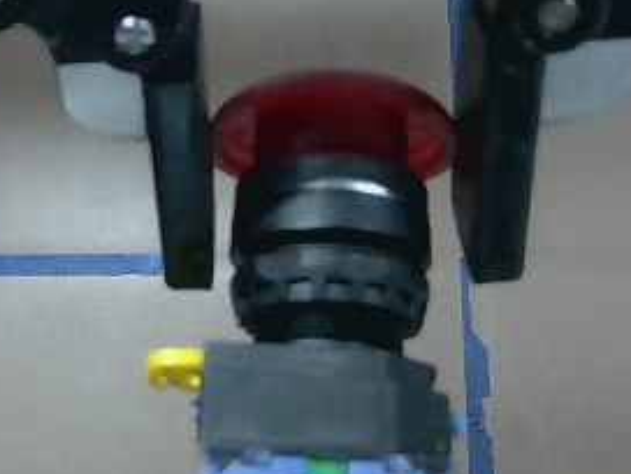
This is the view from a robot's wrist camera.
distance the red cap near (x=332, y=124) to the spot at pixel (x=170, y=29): 39 mm
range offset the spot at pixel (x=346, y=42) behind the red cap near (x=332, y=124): 351 mm
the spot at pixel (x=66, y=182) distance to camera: 504 mm
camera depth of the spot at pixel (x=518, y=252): 160 mm
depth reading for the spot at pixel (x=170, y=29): 129 mm
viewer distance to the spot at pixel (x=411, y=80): 506 mm
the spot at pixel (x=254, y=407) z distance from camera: 143 mm
